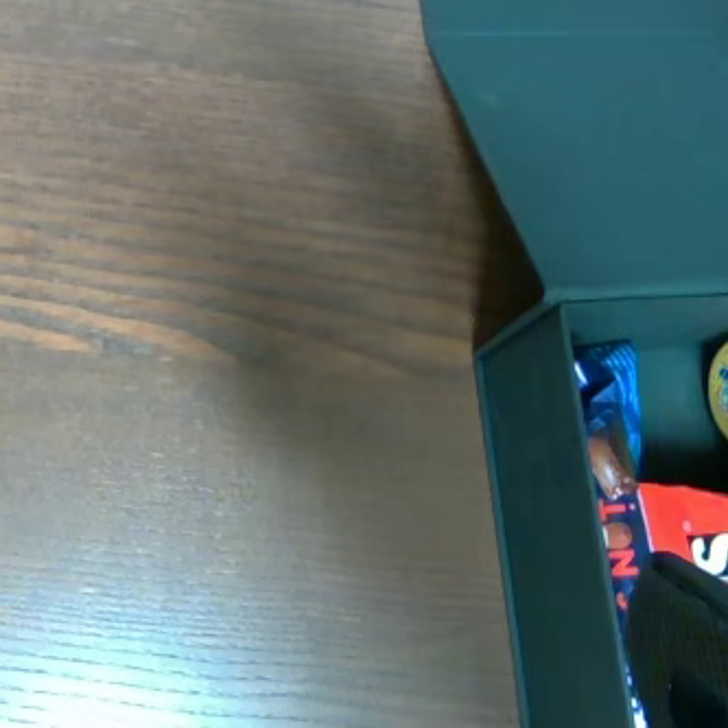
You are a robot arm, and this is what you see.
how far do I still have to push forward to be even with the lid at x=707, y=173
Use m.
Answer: about 0.222 m
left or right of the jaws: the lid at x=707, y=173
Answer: right
